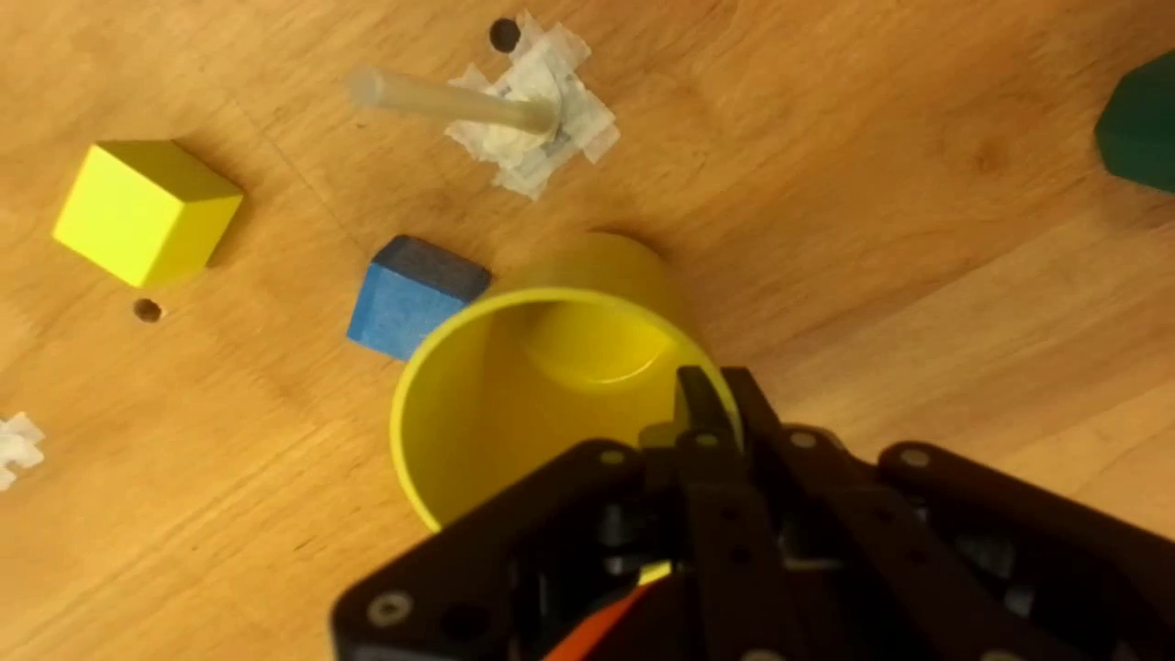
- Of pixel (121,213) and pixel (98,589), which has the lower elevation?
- Pixel (98,589).
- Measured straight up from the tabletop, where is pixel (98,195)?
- 1.1 inches.
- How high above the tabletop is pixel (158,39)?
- 0.0 inches.
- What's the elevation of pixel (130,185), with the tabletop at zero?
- 1.1 inches.
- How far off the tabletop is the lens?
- 8.5 inches.
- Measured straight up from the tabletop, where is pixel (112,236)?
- 1.1 inches.
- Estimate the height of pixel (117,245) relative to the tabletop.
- 1.1 inches.
